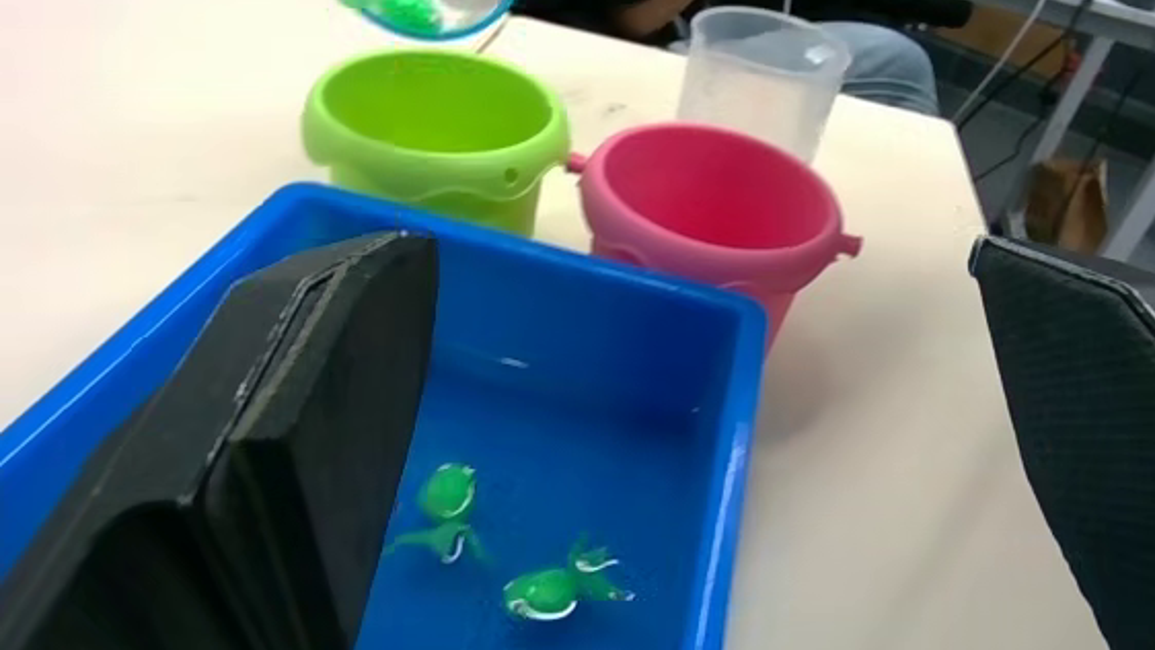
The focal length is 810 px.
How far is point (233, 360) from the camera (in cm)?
6.1
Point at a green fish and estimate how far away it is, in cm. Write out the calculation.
Pixel: (549, 593)
Opposite edges: (504, 595), (608, 568)
Apparent size = √((608 - 504)² + (595 - 568)²) = 107 px
Real size ≈ 3.3 cm
Depth = focal length × real size / apparent size = 810 × 3.3 / 107 = 25.0 cm
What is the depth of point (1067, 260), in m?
0.081
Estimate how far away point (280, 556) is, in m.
0.061
